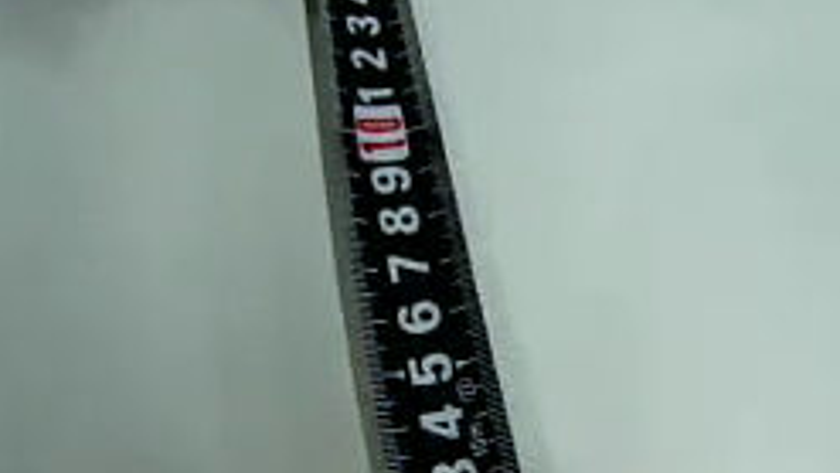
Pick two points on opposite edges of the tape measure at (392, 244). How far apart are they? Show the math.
Physical span ≈ 2.2 cm
Edges: (342, 256), (461, 228)
Span in pixels = √((461 - 342)² + (256 - 228)²) = 122 px
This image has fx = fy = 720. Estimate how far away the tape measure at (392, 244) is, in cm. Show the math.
Depth = focal length × physical span / span in pixels = 720 × 2.2 / 122 = 13.0 cm
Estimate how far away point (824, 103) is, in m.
0.161
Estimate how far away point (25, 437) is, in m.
0.137
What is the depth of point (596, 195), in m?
0.154
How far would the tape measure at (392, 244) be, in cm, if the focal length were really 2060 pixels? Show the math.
Depth = focal length × physical span / span in pixels = 2060 × 2.2 / 122 = 37.1 cm
